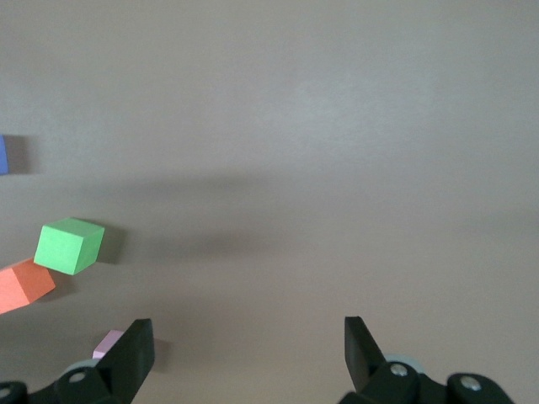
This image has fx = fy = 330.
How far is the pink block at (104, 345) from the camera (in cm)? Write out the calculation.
Physical span ≈ 5.4 cm
Endpoints: (94, 357), (118, 330)
Span in pixels = sqrt((118 - 94)^2 + (357 - 330)^2) = 36 px
Depth = focal length * physical span / span in pixels = 330 * 5.4 / 36 = 49.5 cm
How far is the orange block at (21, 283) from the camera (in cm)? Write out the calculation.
Physical span ≈ 6.0 cm
Endpoints: (15, 264), (29, 303)
Span in pixels = sqrt((29 - 15)^2 + (303 - 264)^2) = 41 px
Depth = focal length * physical span / span in pixels = 330 * 6.0 / 41 = 48.3 cm
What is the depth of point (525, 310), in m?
0.526
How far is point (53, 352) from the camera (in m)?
0.559
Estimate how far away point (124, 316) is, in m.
0.543
